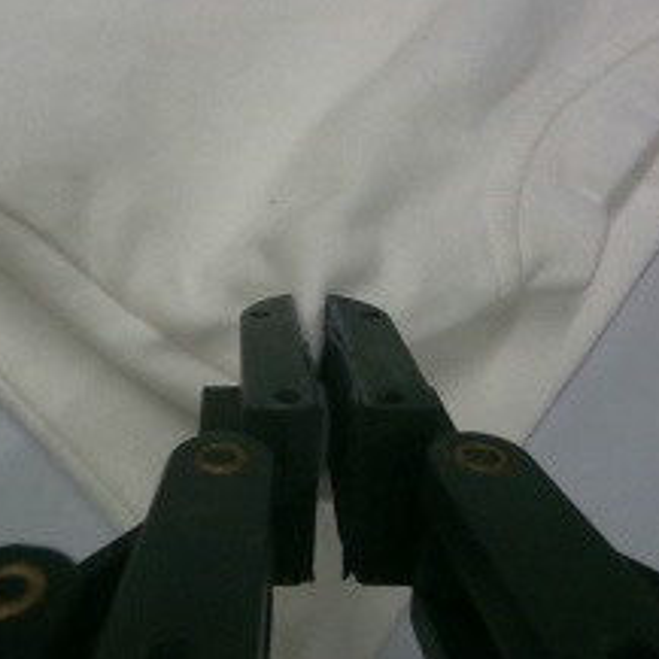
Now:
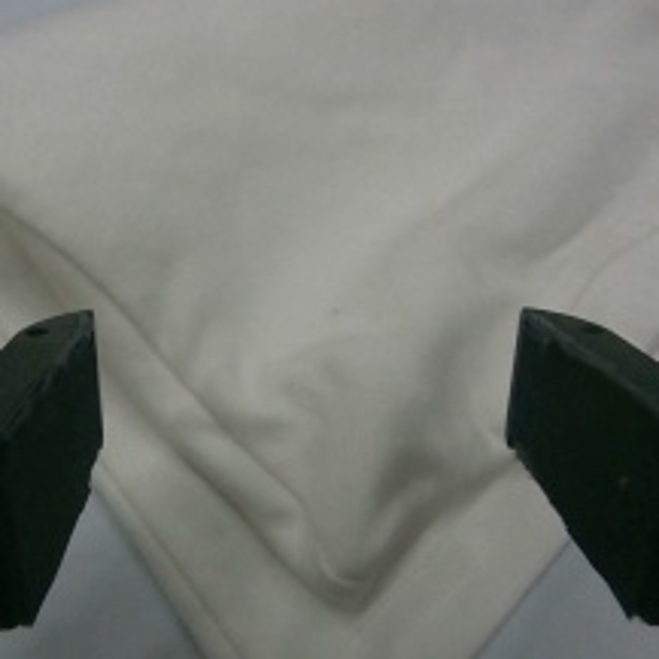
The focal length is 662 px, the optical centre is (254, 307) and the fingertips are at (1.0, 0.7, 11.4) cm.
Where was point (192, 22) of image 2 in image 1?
out of view
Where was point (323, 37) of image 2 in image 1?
out of view
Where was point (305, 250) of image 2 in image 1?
[236, 149]
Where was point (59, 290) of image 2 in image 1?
out of view
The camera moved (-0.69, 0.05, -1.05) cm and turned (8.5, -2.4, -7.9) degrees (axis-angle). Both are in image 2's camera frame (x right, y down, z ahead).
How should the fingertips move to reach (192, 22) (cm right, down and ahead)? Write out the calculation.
Same point in image 1: out of view, so can't triangulate
Depth by eye ≈ 16.3 cm
Right of the camera = (x − centre x) × depth ÷ focal length = (192 − 254) × 16.3 ÷ 662 = -1.5 cm
Down from the camera = (y − centre y) × depth ÷ focal length = (22 − 307) × 16.3 ÷ 662 = -7.0 cm
From the fingertips = (right, down, depth) − fingertips = (-1.5, -7.0, 16.3) − (1.0, 0.7, 11.4) = (-2.5, -7.7, 4.9) cm
Between the fingers? no
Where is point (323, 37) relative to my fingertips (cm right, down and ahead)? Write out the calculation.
Same point in image 1: out of view, so can't triangulate
Depth by eye ≈ 17.4 cm
Right of the camera = (x − centre x) × depth ÷ focal length = (323 − 254) × 17.4 ÷ 662 = 1.8 cm
Down from the camera = (y − centre y) × depth ÷ focal length = (37 − 307) × 17.4 ÷ 662 = -7.1 cm
From the fingertips = (right, down, depth) − fingertips = (1.8, -7.1, 17.4) − (1.0, 0.7, 11.4) = (0.8, -7.8, 6.0) cm
Between the fingers? no
